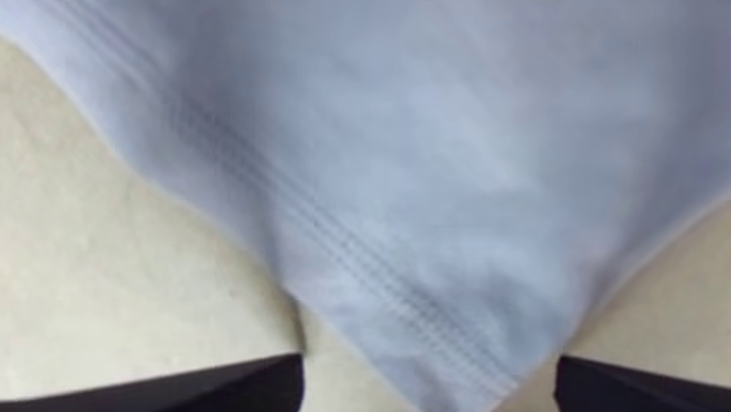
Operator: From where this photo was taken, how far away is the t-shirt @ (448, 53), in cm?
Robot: About 9.2 centimetres.
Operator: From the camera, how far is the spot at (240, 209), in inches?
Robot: It's about 4.2 inches away.
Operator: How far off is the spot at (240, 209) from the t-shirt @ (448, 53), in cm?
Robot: Looks like 5.0 centimetres.
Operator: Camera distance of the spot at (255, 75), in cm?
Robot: 9.6 centimetres from the camera.
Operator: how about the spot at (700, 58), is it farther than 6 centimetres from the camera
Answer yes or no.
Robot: Yes.
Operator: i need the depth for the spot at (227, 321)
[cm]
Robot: It's roughly 11.8 centimetres from the lens.
